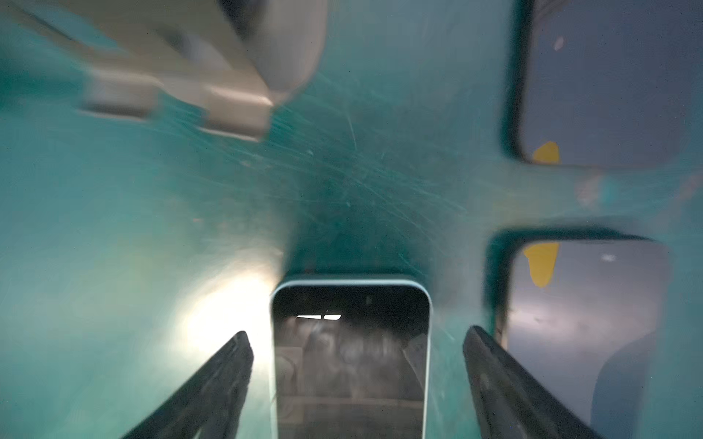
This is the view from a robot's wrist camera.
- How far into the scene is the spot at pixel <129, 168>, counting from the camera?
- 4.2 in
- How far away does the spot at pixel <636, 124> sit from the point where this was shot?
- 4.2 in
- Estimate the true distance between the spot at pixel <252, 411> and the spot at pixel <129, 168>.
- 4.8 in
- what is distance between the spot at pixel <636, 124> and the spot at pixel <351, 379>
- 6.6 in
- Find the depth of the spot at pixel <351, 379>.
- 4.7 in
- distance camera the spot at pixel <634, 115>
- 4.2 in
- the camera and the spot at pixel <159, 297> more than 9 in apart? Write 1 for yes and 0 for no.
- 0
